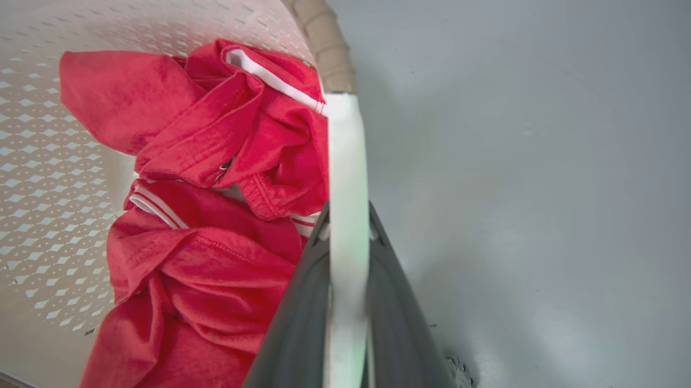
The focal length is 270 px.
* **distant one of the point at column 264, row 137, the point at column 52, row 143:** The point at column 52, row 143.
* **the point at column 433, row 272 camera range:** 0.364 m.
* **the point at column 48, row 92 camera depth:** 0.219 m.
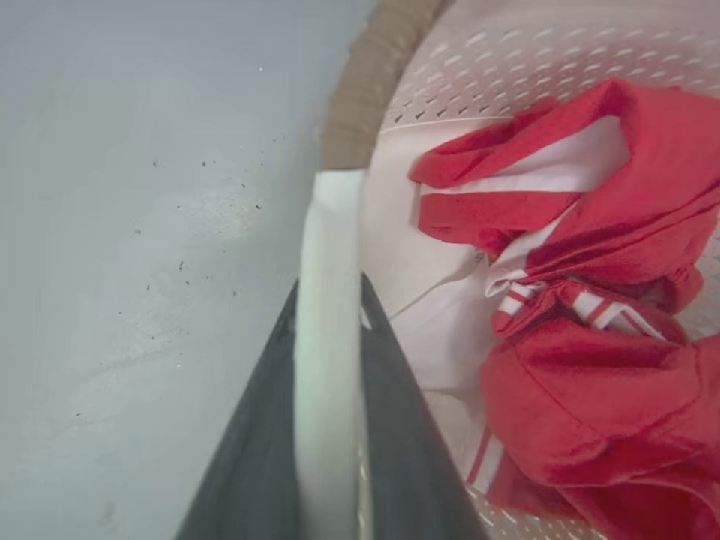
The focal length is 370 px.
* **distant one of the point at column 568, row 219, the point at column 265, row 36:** The point at column 265, row 36.
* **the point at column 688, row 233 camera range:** 0.191 m.
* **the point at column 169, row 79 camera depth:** 0.208 m.
